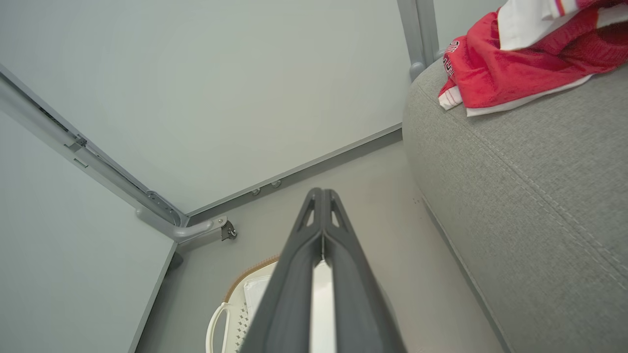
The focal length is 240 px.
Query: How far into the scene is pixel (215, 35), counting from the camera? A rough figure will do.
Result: Approximately 57 centimeters.
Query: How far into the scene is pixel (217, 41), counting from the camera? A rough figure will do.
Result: Approximately 58 centimeters.
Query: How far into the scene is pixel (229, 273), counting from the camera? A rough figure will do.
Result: Approximately 73 centimeters.
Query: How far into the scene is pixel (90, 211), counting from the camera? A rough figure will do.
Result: Approximately 62 centimeters.
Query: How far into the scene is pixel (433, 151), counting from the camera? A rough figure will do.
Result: Approximately 33 centimeters.
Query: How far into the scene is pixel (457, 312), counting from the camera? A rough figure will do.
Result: Approximately 42 centimeters.
